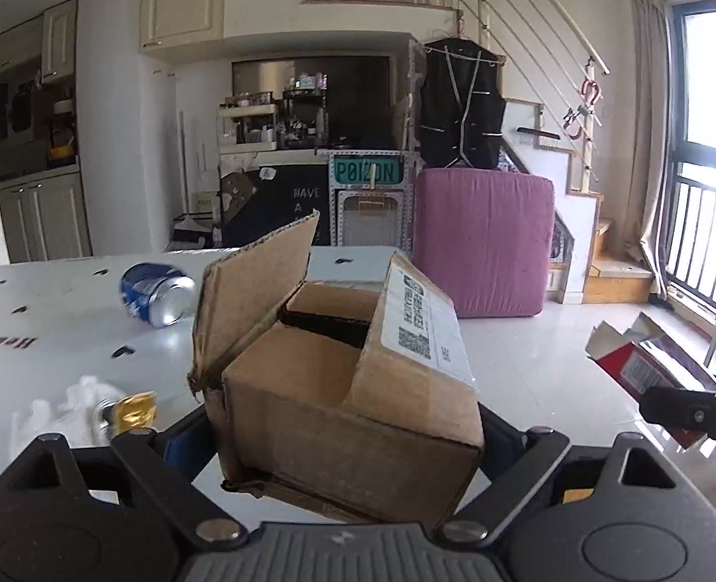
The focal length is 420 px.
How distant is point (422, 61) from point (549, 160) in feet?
2.842

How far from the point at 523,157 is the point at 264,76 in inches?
61.50

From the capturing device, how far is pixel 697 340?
6.291 ft

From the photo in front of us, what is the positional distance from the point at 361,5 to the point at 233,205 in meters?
1.265

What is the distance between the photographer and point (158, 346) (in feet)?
1.296

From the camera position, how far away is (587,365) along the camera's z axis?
1724 millimetres

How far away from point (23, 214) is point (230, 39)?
66.06 inches

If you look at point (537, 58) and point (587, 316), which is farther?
point (587, 316)

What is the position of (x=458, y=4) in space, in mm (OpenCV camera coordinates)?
(530, -1479, 1736)

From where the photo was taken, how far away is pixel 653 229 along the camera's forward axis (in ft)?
7.779

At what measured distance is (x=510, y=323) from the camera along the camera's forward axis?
211.4 cm

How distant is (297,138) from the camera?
2.106 m

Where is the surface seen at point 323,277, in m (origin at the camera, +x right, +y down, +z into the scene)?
(-0.049, -0.018, 0.587)

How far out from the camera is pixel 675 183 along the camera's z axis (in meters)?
2.215

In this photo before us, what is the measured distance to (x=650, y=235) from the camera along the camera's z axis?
2394 millimetres

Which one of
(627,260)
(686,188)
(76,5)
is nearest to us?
(76,5)

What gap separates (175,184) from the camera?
2.352 meters

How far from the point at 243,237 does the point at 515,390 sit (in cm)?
159.0

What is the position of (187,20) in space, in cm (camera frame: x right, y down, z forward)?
(-85.3, -140.4, 168.0)

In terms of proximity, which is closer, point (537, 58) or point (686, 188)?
point (537, 58)

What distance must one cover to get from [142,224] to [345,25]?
1.501 meters

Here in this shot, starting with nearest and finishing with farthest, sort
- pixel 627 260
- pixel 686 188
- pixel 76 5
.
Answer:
1. pixel 76 5
2. pixel 686 188
3. pixel 627 260

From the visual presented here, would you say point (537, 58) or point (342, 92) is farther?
point (342, 92)
